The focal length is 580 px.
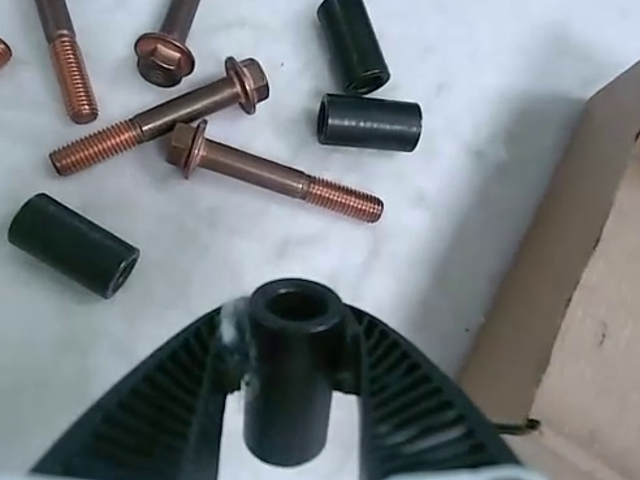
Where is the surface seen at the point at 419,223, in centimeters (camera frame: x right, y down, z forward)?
(3.7, -0.6, 21.7)

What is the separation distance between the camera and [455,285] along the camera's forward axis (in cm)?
21.4

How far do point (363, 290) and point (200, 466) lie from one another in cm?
11.9

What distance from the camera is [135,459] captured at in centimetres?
8.6

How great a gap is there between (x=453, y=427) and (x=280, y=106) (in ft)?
0.498

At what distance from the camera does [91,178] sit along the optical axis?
19.6 cm

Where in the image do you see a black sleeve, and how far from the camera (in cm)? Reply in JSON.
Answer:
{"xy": [293, 373], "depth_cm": 11.7}

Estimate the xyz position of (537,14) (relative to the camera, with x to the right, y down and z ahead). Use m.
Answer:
(0.094, -0.098, 0.255)

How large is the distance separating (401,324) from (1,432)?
12.9 cm

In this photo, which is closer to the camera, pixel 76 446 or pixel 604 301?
pixel 76 446

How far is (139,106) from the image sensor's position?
0.206 metres

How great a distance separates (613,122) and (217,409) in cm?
17.7

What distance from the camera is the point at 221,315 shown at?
0.405 ft

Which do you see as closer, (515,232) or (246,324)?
(246,324)

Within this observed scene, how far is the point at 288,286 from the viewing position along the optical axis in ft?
0.410

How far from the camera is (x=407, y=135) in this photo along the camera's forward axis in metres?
0.213

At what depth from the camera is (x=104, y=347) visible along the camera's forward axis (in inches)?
7.23

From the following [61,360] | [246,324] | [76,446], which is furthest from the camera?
[61,360]
